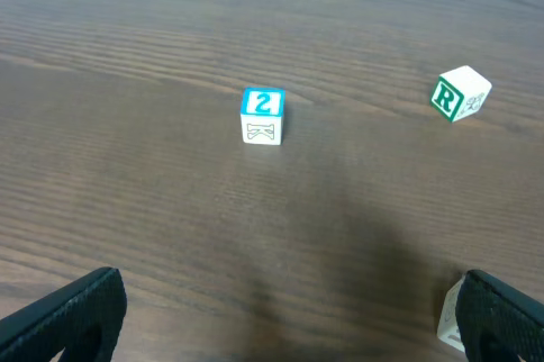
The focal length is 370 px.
(1) Is the strip of image to the left of the pale block @ 449,333 narrower than the strip to its right?
Solution: no
(2) Laying a cloth over one half of the frame, right or left, which half leaves the cube @ 463,87 uncovered?
Solution: left
(3) Which vertical rule-of-thirds line is the pale block @ 449,333 nearer to: left or right?
Solution: right
